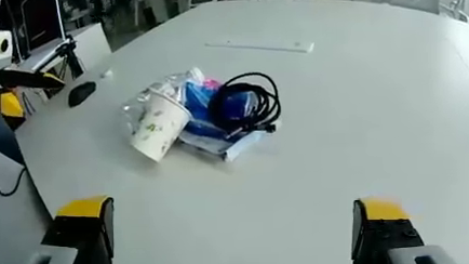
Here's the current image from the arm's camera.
Q1. What length does the paper cup have (inches)?
A1. approx. 3.2 inches

Q2. Tell me the width of the paper cup in the real world. In inches, please.
A2. approx. 2.1 inches

Q3. Is the paper cup farther from the camera than the black mouse seen at (78, 95), or is it the other way around?
A3. the black mouse

